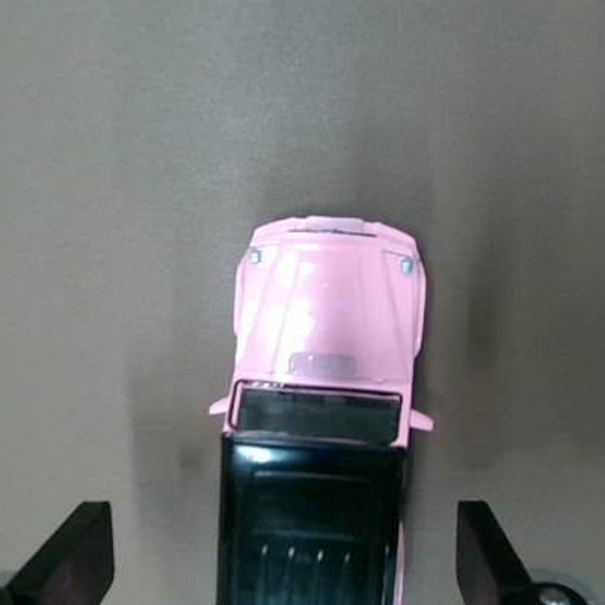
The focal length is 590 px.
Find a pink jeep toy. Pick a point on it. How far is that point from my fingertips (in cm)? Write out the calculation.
Where the fingertips would meet: at (286, 514), depth ≈ 16.4 cm
Pink jeep toy: at (329, 290), depth ≈ 14.2 cm
Forward = object depth − fingertip depth = 14.2 − 16.4 = -2.2 cm
Right of the fingertips ≈ 1.2 cm
Down from the fingertips ≈ -6.3 cm
Distance = √(forward² + right² + down²) = √((-2.2)² + 1.2² + (-6.3)²) = 6.8 cm
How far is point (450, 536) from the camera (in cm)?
18.6
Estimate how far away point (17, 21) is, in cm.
17.7
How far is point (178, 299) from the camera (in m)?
0.183
